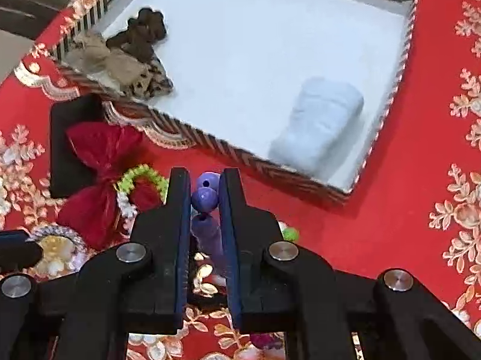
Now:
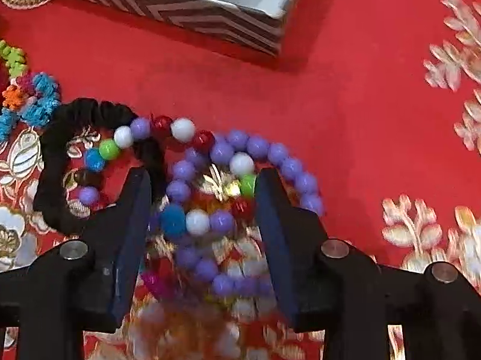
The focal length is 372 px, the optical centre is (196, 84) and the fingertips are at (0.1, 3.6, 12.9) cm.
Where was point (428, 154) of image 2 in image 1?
[424, 269]
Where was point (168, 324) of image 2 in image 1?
out of view
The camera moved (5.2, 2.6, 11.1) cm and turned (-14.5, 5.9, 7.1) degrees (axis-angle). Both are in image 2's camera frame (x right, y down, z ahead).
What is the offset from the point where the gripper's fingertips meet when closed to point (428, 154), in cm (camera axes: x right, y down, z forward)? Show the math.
Match in image 1: (424, 269)
Lens distortion: too large to triangulate
Estimated depth ≈ 13.9 cm
Right of the camera ≈ 10.3 cm
Down from the camera ≈ 3.1 cm
From the fingertips = (right, down, depth) - fingertips = (10.3, 3.1, 13.9) - (0.1, 3.6, 12.9) = (10.2, -0.5, 1.0) cm
Between the fingers? no
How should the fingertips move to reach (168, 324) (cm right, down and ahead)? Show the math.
Match in image 1: out of view, so can't triangulate
Estimated depth ≈ 13.5 cm
Right of the camera ≈ -1.2 cm
Down from the camera ≈ 10.3 cm
From the fingertips = (right, down, depth) - fingertips = (-1.2, 10.3, 13.5) - (0.1, 3.6, 12.9) = (-1.3, 6.7, 0.6) cm
Between the fingers? no
